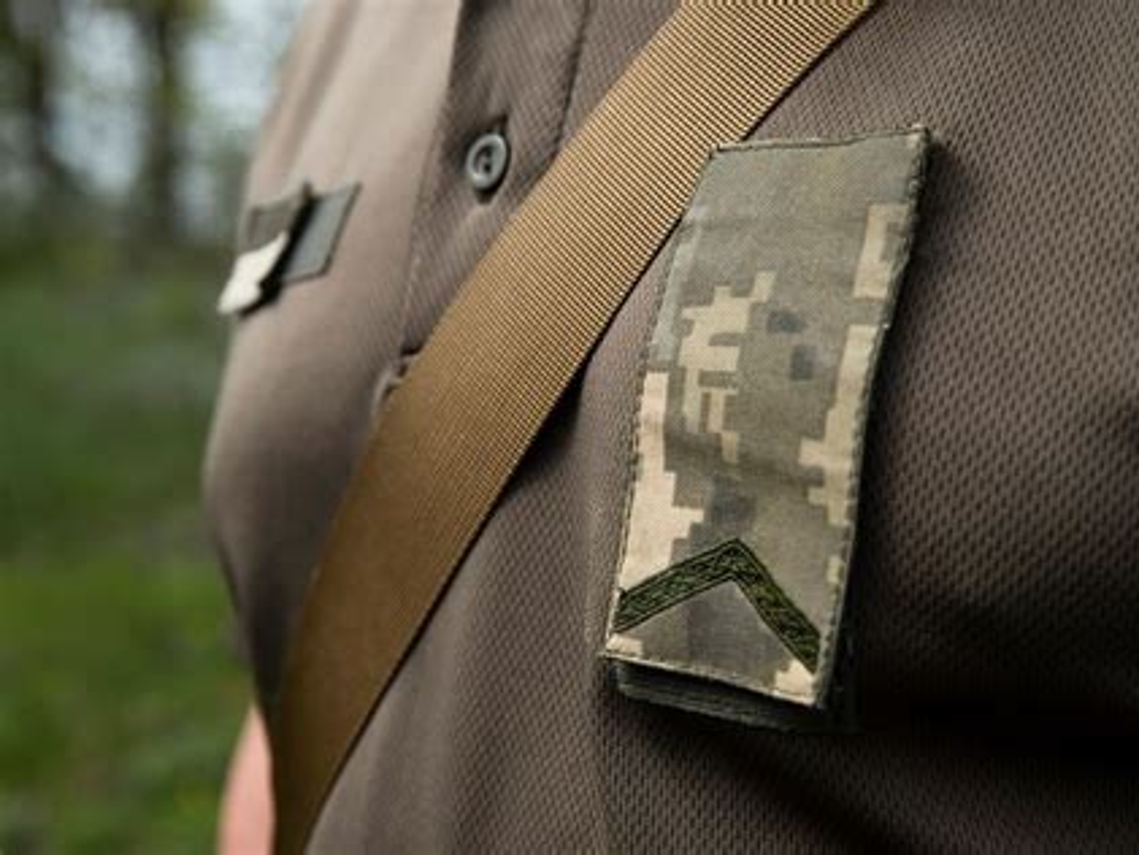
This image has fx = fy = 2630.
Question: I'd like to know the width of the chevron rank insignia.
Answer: 4.1cm

